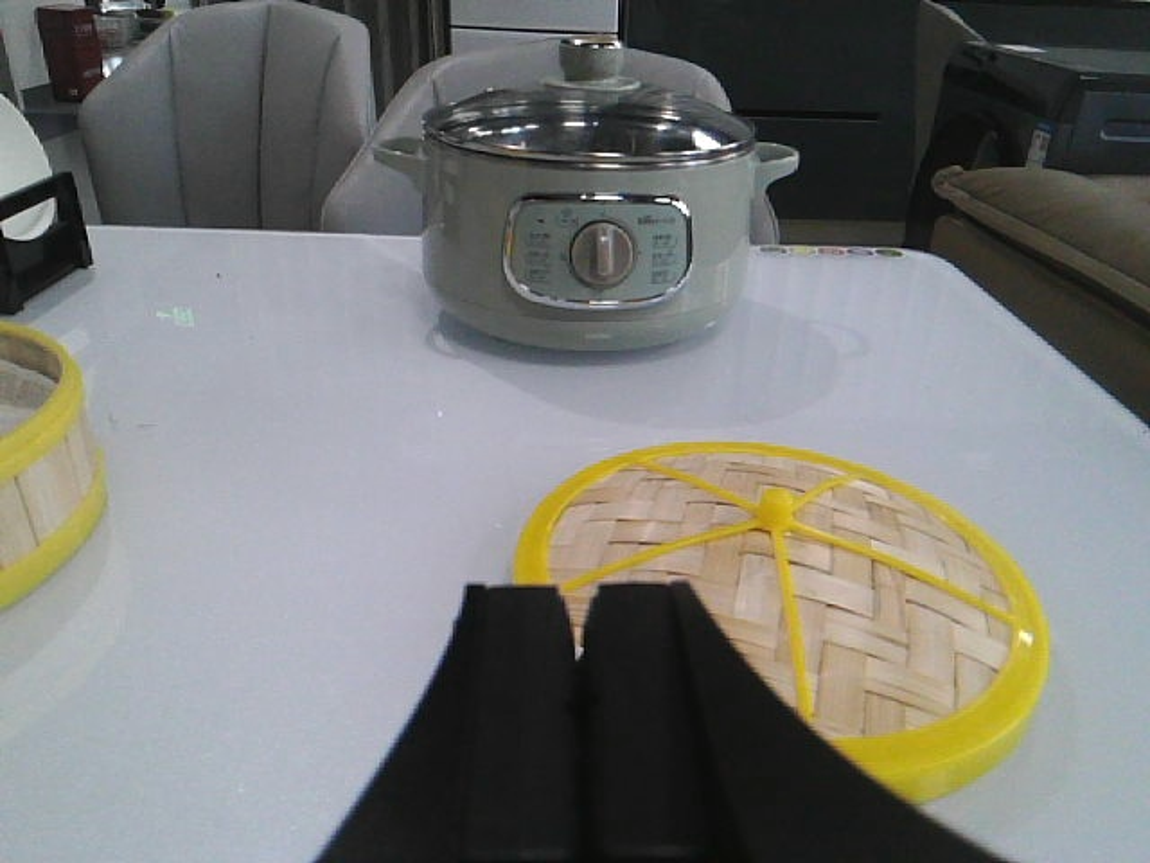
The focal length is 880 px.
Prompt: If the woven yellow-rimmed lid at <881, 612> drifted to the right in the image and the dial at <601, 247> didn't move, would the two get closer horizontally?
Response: no

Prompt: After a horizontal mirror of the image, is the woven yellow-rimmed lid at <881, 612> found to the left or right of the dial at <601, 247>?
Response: left

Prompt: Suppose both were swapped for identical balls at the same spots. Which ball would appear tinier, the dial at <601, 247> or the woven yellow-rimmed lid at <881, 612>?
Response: the dial

